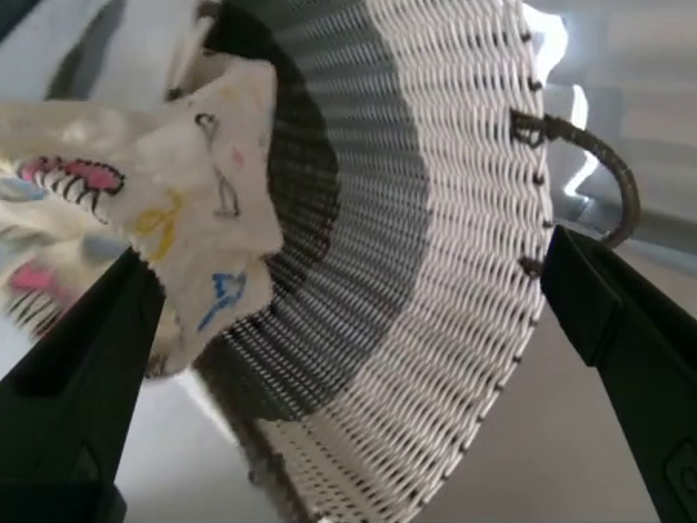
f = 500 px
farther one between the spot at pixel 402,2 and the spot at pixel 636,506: The spot at pixel 636,506
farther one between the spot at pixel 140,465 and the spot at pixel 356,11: The spot at pixel 140,465
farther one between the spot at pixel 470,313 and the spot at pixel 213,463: The spot at pixel 213,463
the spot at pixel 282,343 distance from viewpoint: 622 mm
